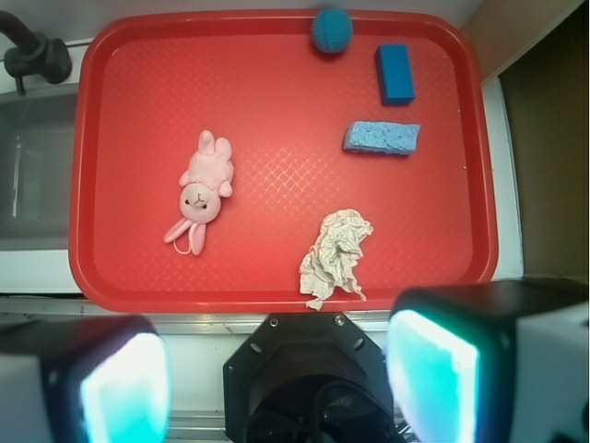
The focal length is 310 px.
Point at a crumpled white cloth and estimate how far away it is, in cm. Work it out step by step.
Pixel: (336, 254)
Endpoints: (331, 296), (340, 210)
Size in pixels = sqrt((340 - 331)^2 + (296 - 210)^2) = 86 px
True size ≈ 7.9 cm
Distance = focal length * true size / size in pixels = 310 * 7.9 / 86 = 28.5 cm
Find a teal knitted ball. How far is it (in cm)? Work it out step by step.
Pixel: (331, 30)
Endpoints: (312, 30), (352, 30)
Size in pixels = 352 - 312 = 40 px
True size ≈ 4.0 cm
Distance = focal length * true size / size in pixels = 310 * 4.0 / 40 = 31.0 cm
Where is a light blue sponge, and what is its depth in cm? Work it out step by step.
Pixel: (383, 137)
Endpoints: (346, 134), (416, 141)
Size in pixels = sqrt((416 - 346)^2 + (141 - 134)^2) = 70 px
True size ≈ 6.7 cm
Distance = focal length * true size / size in pixels = 310 * 6.7 / 70 = 29.7 cm
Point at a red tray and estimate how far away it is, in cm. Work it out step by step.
Pixel: (93, 268)
Endpoints: (72, 166), (488, 157)
Size in pixels = sqrt((488 - 72)^2 + (166 - 157)^2) = 416 px
True size ≈ 41.3 cm
Distance = focal length * true size / size in pixels = 310 * 41.3 / 416 = 30.8 cm
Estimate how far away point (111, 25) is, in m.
0.30
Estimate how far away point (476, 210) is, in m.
0.30
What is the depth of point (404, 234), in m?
0.30
